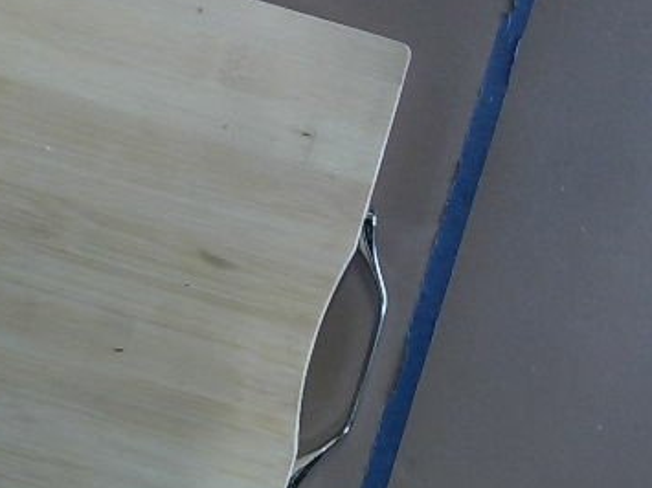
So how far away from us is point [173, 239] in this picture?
The camera is 32.2 centimetres from point [173, 239].

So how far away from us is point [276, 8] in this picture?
The camera is 32.3 centimetres from point [276, 8].

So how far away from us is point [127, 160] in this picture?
The camera is 32.2 centimetres from point [127, 160].

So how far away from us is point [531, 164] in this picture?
The camera is 33.6 centimetres from point [531, 164].

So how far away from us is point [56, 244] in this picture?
The camera is 32.2 centimetres from point [56, 244].

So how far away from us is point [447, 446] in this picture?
The camera is 33.9 centimetres from point [447, 446].

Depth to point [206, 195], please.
Approximately 32.2 centimetres.

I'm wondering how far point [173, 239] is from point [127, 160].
Approximately 3.5 centimetres.

